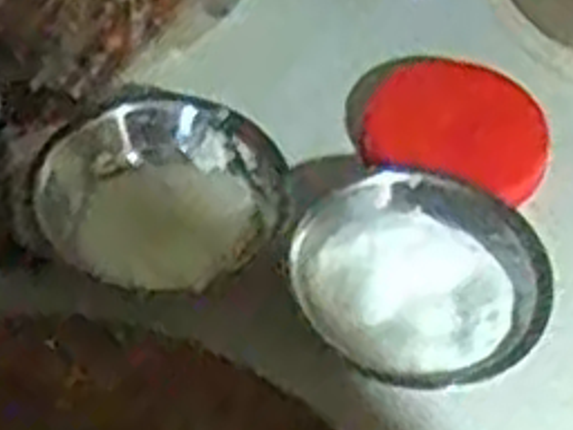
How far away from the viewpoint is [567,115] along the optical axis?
0.953 metres

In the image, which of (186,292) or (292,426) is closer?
(292,426)

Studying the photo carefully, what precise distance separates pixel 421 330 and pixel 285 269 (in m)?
0.092

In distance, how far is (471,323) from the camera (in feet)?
2.646

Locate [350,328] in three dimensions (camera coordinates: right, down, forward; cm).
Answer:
(3.9, 6.9, 79.1)

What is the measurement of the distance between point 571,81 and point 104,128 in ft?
1.173

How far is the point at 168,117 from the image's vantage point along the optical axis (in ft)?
2.888

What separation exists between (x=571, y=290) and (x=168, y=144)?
0.284 metres

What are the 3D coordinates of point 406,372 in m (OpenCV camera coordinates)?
(0.072, 0.095, 0.779)

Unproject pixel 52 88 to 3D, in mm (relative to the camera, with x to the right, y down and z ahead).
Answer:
(-159, -86, 888)

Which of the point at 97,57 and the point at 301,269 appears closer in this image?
the point at 301,269

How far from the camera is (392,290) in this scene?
82.1 cm

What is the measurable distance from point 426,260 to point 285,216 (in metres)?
0.096

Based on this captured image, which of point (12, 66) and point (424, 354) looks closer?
point (424, 354)

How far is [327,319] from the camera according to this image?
2.599ft

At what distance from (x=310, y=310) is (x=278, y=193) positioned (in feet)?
0.336

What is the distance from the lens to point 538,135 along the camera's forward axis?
3.053 ft

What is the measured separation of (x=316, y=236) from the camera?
821 mm

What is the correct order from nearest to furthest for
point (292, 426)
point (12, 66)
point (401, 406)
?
point (292, 426), point (401, 406), point (12, 66)

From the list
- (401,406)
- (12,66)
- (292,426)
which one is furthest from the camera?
(12,66)

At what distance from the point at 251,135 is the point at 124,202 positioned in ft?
0.335

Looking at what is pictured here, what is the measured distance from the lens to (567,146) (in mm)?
932

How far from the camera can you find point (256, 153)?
0.877 metres
